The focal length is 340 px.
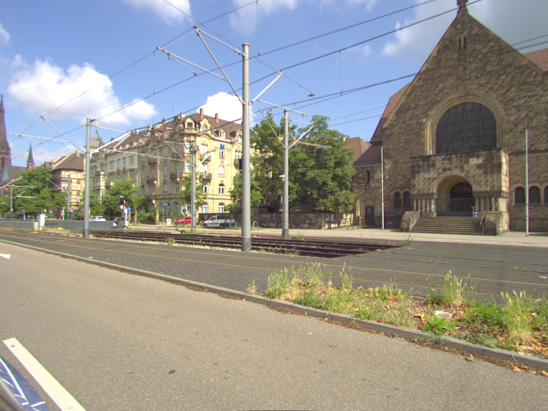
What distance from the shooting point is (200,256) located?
10790 millimetres

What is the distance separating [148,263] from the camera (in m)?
9.34

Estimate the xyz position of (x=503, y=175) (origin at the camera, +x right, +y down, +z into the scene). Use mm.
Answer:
(18859, -2403, 27591)

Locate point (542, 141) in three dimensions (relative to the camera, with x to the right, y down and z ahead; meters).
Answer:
(22.57, -5.23, 28.18)

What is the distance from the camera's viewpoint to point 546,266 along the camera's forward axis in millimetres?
8286

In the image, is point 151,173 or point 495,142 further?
point 151,173

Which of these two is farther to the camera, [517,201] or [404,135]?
[404,135]

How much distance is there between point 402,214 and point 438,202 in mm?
3992

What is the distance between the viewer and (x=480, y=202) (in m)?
28.5

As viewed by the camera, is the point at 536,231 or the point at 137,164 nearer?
the point at 536,231

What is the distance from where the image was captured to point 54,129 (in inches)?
833

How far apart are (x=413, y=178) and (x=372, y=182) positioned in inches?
272

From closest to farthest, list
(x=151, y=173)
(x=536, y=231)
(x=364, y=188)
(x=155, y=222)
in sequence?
(x=536, y=231) < (x=364, y=188) < (x=155, y=222) < (x=151, y=173)

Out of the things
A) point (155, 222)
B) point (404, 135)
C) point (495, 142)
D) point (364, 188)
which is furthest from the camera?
point (155, 222)

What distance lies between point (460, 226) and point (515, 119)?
10846mm

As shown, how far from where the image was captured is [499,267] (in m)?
8.34

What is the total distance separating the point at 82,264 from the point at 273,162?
32709 millimetres

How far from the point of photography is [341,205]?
1378 inches

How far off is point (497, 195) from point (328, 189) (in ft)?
47.4

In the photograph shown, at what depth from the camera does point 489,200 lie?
27737 millimetres

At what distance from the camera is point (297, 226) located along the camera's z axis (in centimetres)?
3728

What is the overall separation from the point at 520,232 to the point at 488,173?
235 inches

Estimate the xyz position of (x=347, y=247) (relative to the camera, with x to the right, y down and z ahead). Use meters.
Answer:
(3.14, 1.75, 14.55)
